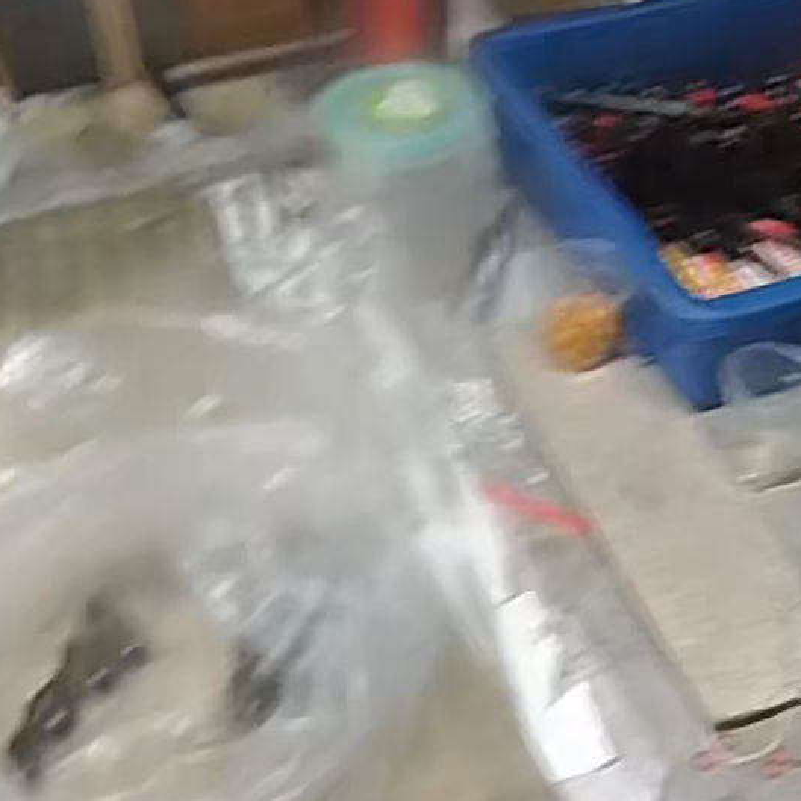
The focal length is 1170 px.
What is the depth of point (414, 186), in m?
0.560
